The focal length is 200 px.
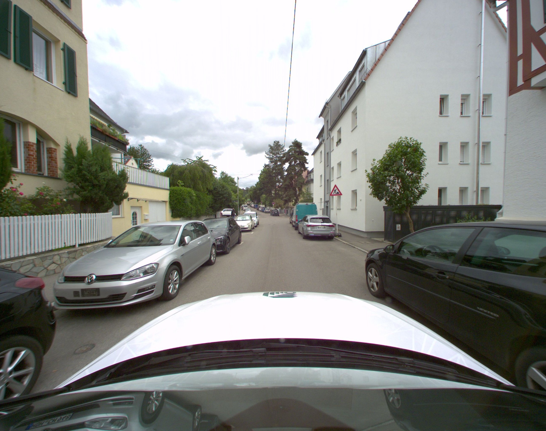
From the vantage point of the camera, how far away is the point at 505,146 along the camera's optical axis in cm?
508

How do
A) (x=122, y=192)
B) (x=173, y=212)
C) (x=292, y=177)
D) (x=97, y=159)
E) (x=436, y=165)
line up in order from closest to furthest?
(x=97, y=159), (x=122, y=192), (x=436, y=165), (x=173, y=212), (x=292, y=177)

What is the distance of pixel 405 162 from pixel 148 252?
10.1 meters

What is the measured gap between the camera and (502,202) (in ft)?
16.6

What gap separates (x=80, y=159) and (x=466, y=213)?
16658 millimetres

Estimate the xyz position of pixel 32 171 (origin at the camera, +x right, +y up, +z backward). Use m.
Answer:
(-7.72, 1.34, -6.47)

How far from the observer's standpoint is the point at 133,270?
11.2 feet

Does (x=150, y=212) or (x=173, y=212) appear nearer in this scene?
(x=150, y=212)

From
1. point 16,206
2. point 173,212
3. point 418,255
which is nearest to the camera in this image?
point 418,255

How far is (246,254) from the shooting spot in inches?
309

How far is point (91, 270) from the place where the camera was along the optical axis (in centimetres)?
321

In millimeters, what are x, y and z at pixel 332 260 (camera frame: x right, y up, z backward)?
(1845, -1493, -6719)

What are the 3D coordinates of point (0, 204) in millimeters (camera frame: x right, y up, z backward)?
(-6409, 229, -4741)

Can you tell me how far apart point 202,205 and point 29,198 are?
13710 mm

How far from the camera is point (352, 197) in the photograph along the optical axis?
14.7 metres

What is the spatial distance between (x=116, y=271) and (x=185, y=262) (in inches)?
50.8

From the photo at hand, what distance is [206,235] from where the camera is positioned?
6.14m

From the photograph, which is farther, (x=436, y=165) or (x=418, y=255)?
(x=436, y=165)

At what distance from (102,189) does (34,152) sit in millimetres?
2074

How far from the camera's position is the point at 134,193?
11515mm

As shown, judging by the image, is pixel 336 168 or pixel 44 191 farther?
pixel 336 168

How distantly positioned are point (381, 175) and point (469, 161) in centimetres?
780

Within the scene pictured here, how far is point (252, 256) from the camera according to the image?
750 centimetres
